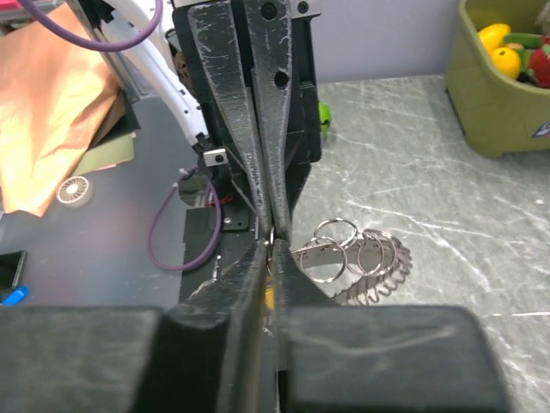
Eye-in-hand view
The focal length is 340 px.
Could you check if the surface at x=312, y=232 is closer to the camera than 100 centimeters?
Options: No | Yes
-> Yes
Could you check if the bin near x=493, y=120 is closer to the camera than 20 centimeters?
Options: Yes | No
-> No
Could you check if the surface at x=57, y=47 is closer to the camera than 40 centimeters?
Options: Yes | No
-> No
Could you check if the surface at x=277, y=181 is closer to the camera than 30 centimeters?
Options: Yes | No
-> Yes
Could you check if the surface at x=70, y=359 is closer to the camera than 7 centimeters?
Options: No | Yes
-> Yes
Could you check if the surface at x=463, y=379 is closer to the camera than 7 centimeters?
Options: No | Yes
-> Yes
